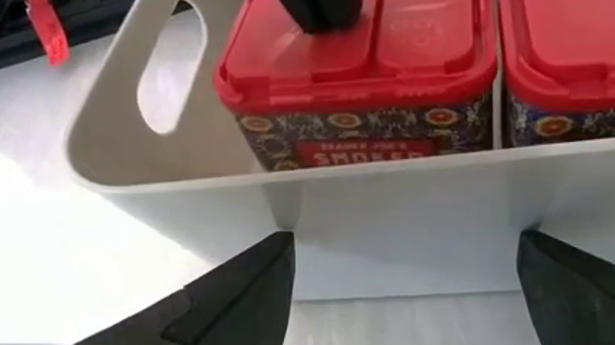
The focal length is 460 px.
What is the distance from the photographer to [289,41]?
0.10 metres

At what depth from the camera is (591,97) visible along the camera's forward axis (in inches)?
3.00

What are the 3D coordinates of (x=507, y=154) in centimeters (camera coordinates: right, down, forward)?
(3.4, -0.3, 7.4)

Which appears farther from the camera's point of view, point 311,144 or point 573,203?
point 311,144

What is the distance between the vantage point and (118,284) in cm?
18.9

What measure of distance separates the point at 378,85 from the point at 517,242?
0.05 metres

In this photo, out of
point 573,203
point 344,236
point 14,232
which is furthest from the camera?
point 14,232

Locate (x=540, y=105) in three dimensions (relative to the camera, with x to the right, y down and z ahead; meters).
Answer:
(0.044, -0.013, 0.082)

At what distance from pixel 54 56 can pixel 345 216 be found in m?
0.26

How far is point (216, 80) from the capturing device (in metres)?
0.11

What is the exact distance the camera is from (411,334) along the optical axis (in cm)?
14.1

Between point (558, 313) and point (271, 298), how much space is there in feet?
0.18

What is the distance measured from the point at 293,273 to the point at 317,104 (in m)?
0.04

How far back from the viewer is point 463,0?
95 mm

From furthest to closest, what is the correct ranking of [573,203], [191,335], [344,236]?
1. [344,236]
2. [573,203]
3. [191,335]

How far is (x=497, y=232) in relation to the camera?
9.7 cm

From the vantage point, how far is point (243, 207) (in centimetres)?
9.6

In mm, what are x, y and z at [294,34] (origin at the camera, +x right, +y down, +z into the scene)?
(-3, -31, 103)

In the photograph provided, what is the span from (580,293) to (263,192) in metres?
0.06

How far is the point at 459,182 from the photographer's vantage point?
0.08 metres

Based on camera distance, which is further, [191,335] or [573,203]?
[573,203]

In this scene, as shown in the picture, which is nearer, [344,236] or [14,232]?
[344,236]

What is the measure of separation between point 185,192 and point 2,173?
0.20 meters
